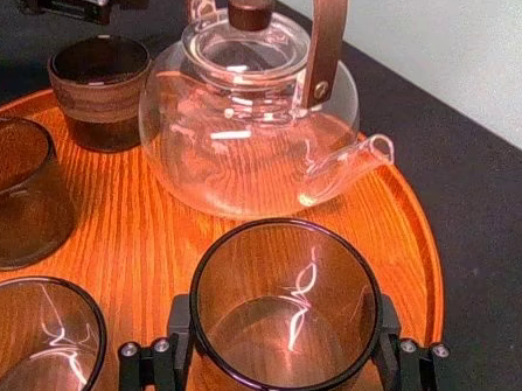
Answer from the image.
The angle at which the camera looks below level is 45°.
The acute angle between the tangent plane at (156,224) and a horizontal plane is 0°.
